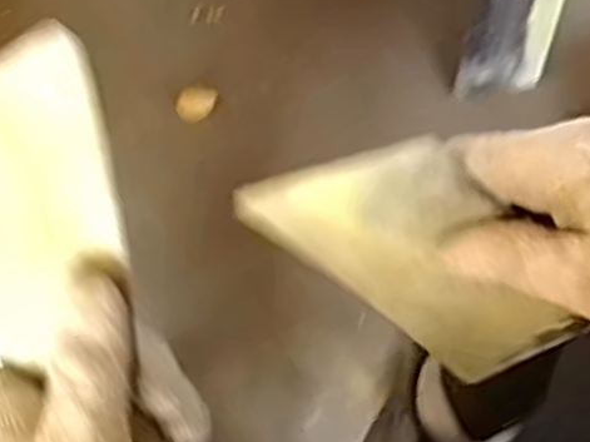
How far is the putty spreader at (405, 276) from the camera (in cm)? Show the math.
Edge pixels: (235, 194), (580, 326)
Actual size ≈ 14.5 cm
Apparent size = √((580 - 235)² + (326 - 194)²) = 369 px
Focal length ≈ 910 px
Distance from the camera = focal length × actual size / apparent size = 910 × 14.5 / 369 = 35.8 cm
